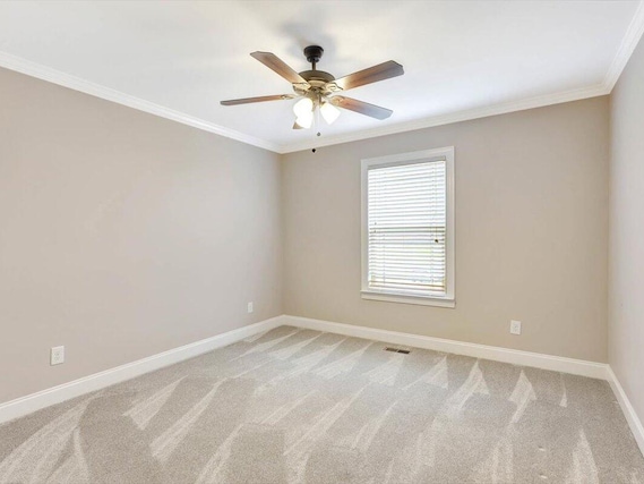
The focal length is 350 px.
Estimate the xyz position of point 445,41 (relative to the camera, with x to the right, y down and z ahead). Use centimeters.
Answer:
(78, -127, 221)

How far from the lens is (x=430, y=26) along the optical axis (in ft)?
6.76

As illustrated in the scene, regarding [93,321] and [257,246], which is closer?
[93,321]

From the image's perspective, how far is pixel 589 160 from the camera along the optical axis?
298 cm

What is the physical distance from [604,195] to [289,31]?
9.28 ft

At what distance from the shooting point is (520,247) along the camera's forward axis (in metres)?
3.29

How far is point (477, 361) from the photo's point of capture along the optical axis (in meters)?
3.40

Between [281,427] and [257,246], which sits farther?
[257,246]

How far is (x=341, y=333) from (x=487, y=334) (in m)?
1.66

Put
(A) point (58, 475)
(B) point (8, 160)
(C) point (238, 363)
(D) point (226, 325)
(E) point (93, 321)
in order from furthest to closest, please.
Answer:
1. (D) point (226, 325)
2. (C) point (238, 363)
3. (E) point (93, 321)
4. (B) point (8, 160)
5. (A) point (58, 475)

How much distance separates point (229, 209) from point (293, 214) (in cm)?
99

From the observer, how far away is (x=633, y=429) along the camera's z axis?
2158 millimetres

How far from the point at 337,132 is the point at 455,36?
205 cm

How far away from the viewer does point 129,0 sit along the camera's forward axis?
1.78 m

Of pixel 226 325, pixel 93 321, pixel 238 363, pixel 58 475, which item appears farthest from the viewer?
pixel 226 325

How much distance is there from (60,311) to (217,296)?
59.9 inches

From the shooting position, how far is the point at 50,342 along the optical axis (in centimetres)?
252

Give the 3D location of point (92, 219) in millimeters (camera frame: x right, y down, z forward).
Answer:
(-1871, -184, 2768)

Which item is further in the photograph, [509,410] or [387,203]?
[387,203]

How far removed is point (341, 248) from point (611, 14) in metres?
3.08

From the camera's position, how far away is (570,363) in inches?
121

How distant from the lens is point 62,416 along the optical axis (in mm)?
2332

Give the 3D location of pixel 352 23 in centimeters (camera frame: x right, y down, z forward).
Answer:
(18, -127, 201)
